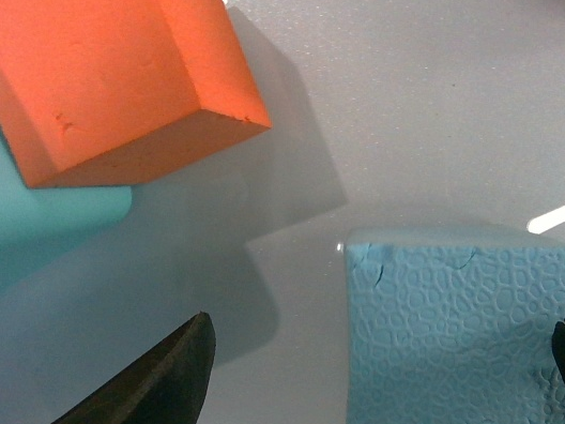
### After a 0.1 m push forward along its pointing axis, is the end effector still shy of the orange block at pixel column 118, row 74? Answer yes or no.
No

### Where is the orange block at pixel column 118, row 74 vertically relative to where my hand is pointing, in the wrist camera image?
Shift 0.051 m up to line up.

### To grab the orange block at pixel column 118, row 74, do I steer left or right?
For the orange block at pixel column 118, row 74, it's left.

